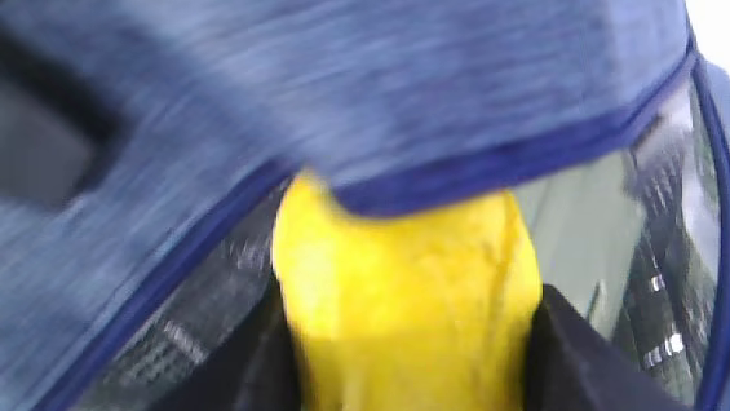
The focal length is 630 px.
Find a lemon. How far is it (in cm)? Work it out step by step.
Location: (408, 310)
Opposite edges: (291, 329), (524, 349)
Apparent size = sqrt((524 - 291)^2 + (349 - 329)^2) = 234 px
Actual size: about 3.7 cm
Distance from the camera = focal length * actual size / apparent size = 630 * 3.7 / 234 = 10.0 cm
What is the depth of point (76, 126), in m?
0.110
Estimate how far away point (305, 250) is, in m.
0.097
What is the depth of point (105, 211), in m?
0.122
